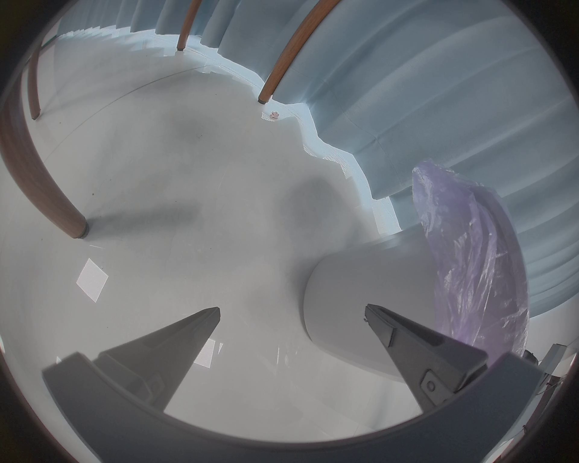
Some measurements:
Please estimate how far the point at (223, 317) lies from the point at (378, 331).
A: 164 mm
B: 44 mm
C: 85 mm
D: 315 mm
A

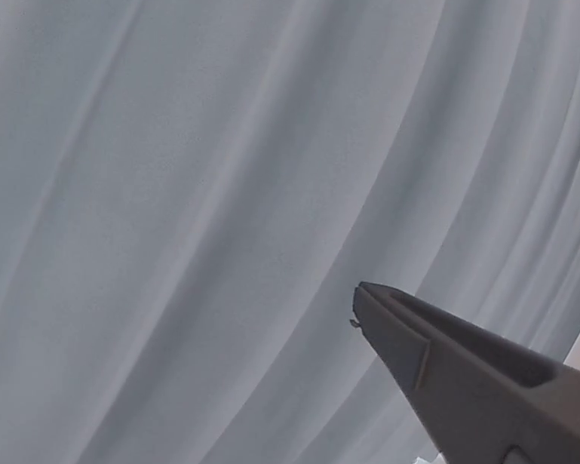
Please estimate how far the point at (211, 360) lies from the point at (83, 318).
A: 365 mm
B: 173 mm
C: 772 mm
D: 1631 mm
B

